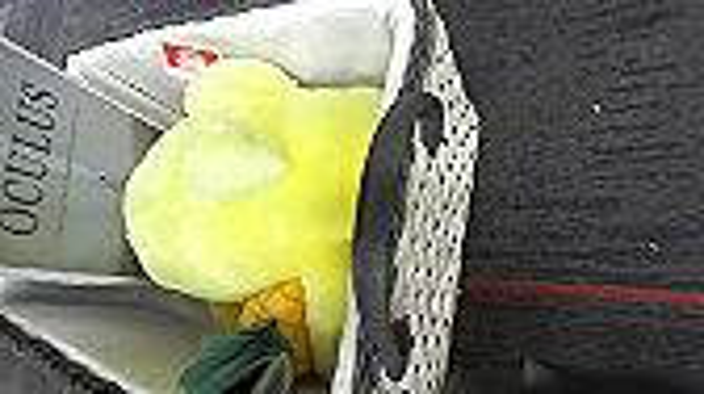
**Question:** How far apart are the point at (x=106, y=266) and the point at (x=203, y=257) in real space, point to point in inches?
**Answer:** 5.0 inches

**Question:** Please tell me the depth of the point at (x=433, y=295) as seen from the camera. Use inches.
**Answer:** 9.9 inches

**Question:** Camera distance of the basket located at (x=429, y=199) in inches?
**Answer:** 9.0 inches

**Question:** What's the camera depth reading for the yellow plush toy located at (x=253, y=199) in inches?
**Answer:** 9.3 inches

